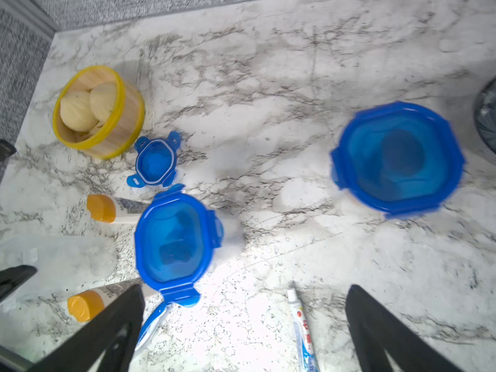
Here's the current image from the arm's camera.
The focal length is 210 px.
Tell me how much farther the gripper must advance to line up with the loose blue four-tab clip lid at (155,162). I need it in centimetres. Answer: 31 centimetres along the approach axis.
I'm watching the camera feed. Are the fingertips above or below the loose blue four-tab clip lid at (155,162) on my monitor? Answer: In the image, the fingertips are below the loose blue four-tab clip lid at (155,162).
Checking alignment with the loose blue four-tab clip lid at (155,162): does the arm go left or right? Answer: Left!
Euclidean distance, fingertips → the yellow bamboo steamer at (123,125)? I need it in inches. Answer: About 16 inches straight-line.
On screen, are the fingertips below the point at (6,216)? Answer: Yes.
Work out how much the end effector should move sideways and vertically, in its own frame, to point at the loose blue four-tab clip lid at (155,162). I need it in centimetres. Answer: Move 18 centimetres left and 6 centimetres down.
